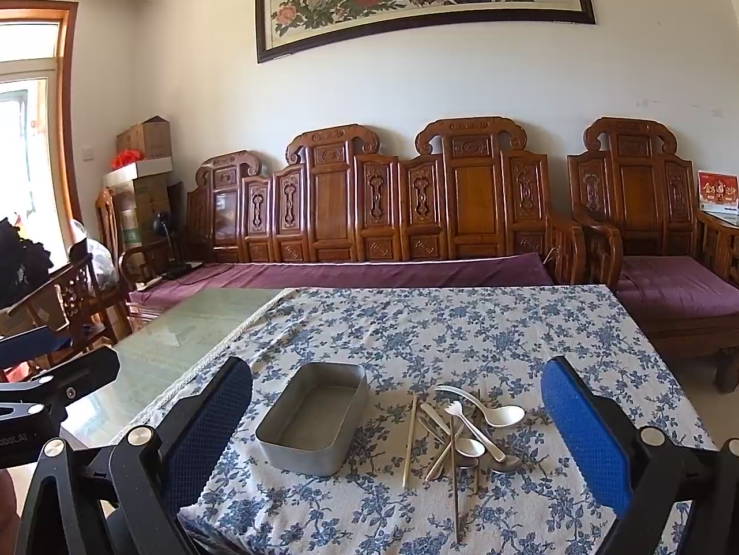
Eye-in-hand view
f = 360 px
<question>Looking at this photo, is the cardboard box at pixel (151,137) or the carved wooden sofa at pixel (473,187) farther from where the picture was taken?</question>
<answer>The cardboard box.</answer>
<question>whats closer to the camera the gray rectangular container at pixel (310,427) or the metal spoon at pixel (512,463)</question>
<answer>The metal spoon.</answer>
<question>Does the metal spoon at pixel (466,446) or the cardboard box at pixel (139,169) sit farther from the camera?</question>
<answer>The cardboard box.</answer>
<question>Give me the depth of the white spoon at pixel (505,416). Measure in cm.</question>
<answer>~48.9 centimeters.</answer>
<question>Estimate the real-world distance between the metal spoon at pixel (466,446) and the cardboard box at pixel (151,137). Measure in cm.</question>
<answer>~247.1 centimeters.</answer>
